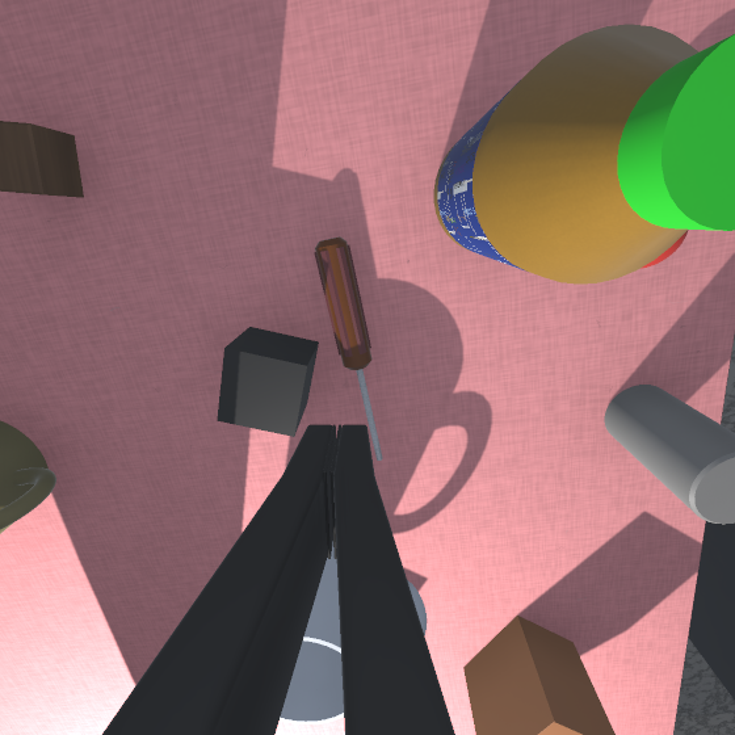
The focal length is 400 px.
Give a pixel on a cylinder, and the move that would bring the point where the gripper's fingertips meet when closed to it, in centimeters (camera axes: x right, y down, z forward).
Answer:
[677, 448], offset (16.0, 1.3, 8.5)

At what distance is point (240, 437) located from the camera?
270 mm

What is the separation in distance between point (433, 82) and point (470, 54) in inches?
0.80

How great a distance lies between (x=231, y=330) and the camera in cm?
24.4

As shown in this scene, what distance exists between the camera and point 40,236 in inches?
8.95

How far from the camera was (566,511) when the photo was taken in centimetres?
28.4

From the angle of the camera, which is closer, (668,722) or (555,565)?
(555,565)

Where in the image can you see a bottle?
(572, 164)

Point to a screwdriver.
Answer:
(347,315)

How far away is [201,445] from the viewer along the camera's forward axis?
0.273 metres

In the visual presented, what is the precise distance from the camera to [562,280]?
119mm

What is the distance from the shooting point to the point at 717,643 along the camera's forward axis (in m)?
1.139

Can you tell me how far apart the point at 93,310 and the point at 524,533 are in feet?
1.060

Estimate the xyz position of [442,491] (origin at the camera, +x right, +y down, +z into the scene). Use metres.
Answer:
(0.053, 0.087, 0.281)

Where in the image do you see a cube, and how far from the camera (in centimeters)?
(267, 381), 20.8 centimeters

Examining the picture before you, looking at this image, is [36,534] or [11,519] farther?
[36,534]

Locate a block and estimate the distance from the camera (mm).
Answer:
[532,685], 278 mm

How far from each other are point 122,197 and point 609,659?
490mm

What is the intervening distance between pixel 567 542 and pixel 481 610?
0.090 m

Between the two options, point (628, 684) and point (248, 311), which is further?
point (628, 684)

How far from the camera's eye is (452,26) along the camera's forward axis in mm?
189

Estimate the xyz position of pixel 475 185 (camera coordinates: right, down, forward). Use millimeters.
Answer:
(33, -55, 122)
